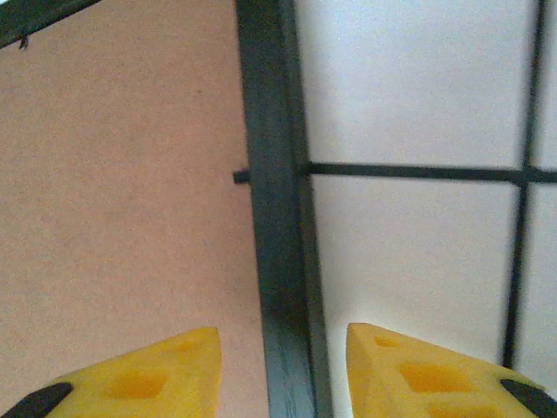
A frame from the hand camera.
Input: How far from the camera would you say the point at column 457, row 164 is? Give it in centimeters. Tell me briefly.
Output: The point at column 457, row 164 is at a depth of 9.9 centimeters.
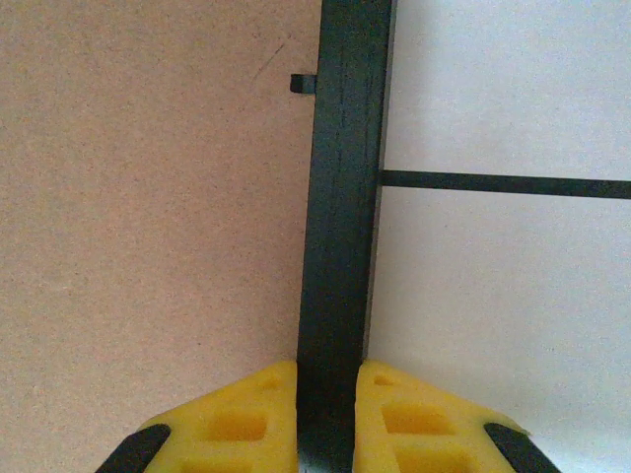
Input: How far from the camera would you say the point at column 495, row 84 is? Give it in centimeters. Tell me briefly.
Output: The point at column 495, row 84 is at a depth of 8.9 centimeters.
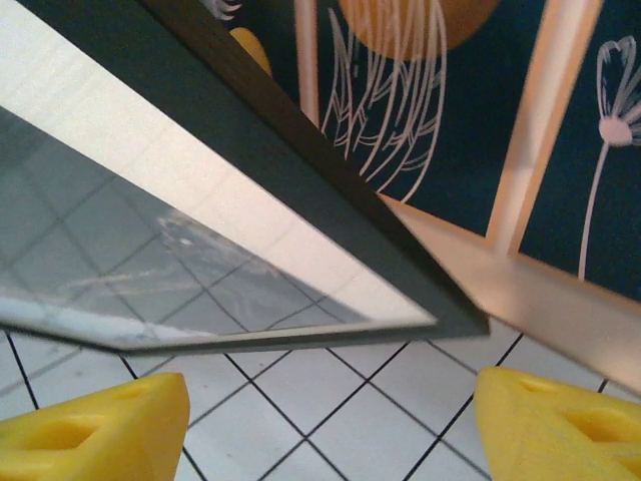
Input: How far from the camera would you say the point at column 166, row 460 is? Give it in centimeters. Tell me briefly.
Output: The point at column 166, row 460 is at a depth of 8.3 centimeters.
